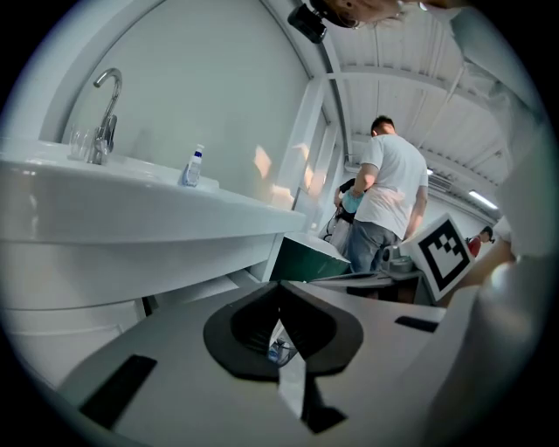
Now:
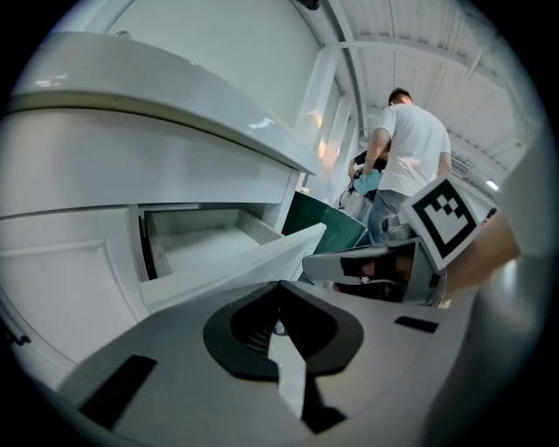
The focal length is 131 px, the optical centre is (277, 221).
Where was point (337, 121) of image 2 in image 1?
[323, 150]
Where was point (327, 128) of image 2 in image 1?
[313, 158]
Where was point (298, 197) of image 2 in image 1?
[284, 245]
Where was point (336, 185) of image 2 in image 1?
[323, 210]
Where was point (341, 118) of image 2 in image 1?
[327, 146]
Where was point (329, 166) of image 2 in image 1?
[316, 192]
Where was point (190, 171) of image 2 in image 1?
[184, 262]
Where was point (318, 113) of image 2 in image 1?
[305, 146]
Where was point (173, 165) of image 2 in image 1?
[168, 262]
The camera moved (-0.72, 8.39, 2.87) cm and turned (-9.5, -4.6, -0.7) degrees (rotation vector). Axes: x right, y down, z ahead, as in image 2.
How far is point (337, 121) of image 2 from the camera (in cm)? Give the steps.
Match in image 1: (323, 150)
Lens distortion: too large to triangulate
Depth by eye ≈ 159.0 cm
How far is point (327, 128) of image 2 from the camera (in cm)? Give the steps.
Match in image 1: (313, 158)
Lens distortion: too large to triangulate
Depth by eye ≈ 157.2 cm
